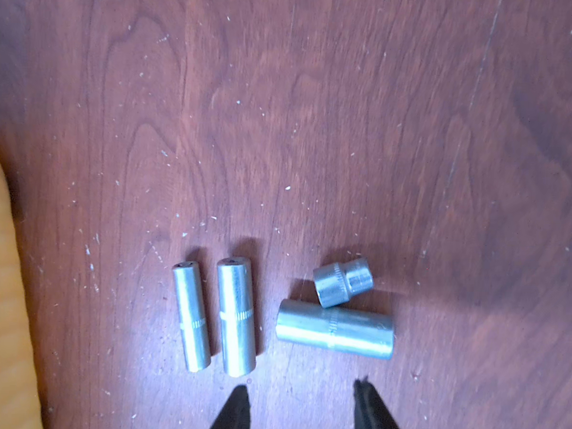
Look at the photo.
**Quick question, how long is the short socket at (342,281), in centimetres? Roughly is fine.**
approximately 2 cm

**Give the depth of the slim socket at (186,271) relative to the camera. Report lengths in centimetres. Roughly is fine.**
approximately 14 cm

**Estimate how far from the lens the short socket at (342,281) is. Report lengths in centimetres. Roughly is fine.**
approximately 13 cm

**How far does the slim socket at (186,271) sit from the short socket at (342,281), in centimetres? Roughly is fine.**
approximately 7 cm

